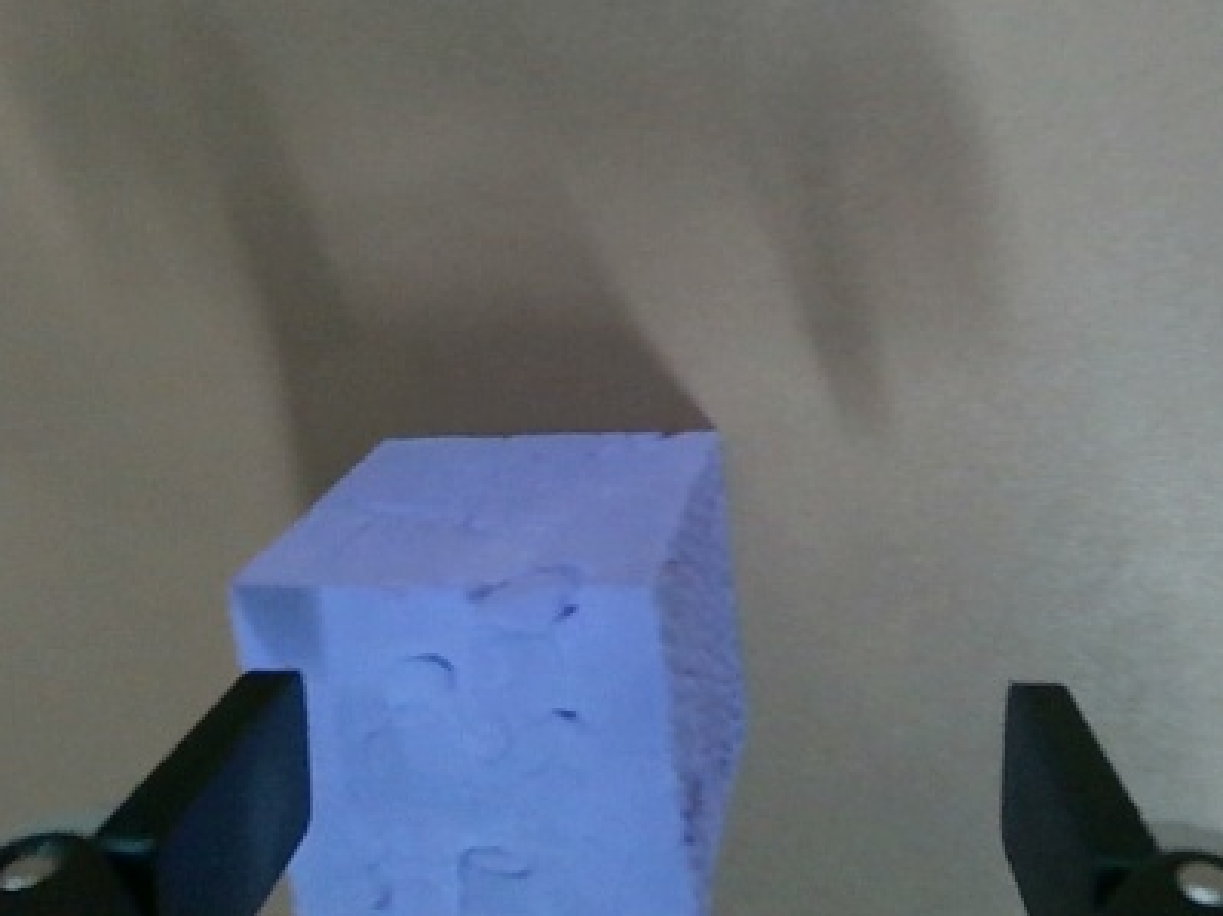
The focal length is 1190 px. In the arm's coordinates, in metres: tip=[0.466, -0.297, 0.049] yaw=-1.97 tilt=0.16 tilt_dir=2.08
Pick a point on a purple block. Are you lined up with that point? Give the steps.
Purple block: pixel (513, 690)
Where the gripper would land: (658, 743)
Gap right in the picture ≈ -0.020 m
Gap up in the picture ≈ 0.009 m
Picture right, in the arm's axes = (cos(yaw), sin(yaw)) = (cos(-1.97), sin(-1.97)) = (-0.389, -0.921)
Picture up, in the arm's axes = (-sin(yaw), cos(yaw)) = (0.921, -0.389)
Move = gap right · picture right + gap up · picture up = -0.020 · (-0.389, -0.921) + 0.009 · (0.921, -0.389) = (0.016, 0.015) m
Target = tip + move = (0.466, -0.297) + (0.016, 0.015) = (0.482, -0.282) m
Length of the move = √(0.016² + 0.015²) = 0.022 m
Lined up (within 0.02 m)? 0.022 ≥ 0.02, so no
